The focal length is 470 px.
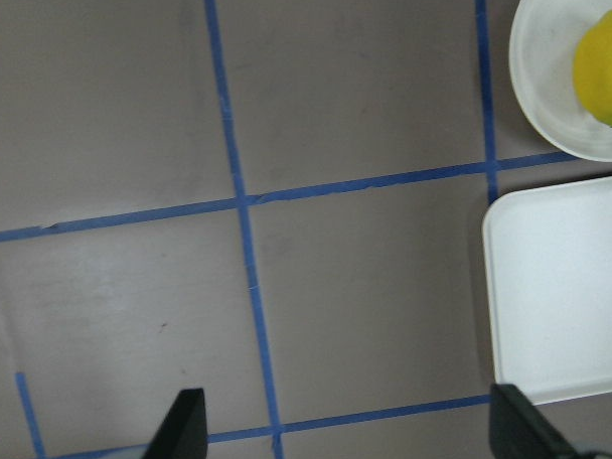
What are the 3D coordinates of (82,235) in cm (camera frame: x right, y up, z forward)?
(-21.3, -0.5, 44.7)

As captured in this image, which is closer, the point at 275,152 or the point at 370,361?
the point at 275,152

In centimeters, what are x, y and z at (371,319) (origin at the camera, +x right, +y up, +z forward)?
(6.6, -9.0, 46.8)

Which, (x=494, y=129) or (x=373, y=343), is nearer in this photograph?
(x=494, y=129)

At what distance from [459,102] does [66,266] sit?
15.82 inches

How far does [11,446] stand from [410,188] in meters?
0.488

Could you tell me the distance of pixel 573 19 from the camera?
0.413 m

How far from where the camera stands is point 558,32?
41.4 cm

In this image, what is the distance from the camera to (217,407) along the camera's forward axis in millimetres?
483

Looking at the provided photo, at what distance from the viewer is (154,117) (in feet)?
1.402

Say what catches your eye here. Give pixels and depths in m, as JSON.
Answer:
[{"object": "yellow lemon", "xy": [602, 68], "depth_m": 0.383}]

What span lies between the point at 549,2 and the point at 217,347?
44.4 centimetres

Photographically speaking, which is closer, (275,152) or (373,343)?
(275,152)

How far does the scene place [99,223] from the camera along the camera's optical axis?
44.5cm

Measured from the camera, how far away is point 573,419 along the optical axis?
0.492 m

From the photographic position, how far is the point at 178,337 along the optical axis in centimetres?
46.8

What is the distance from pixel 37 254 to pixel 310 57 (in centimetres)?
31.7

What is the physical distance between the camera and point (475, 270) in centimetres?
45.9
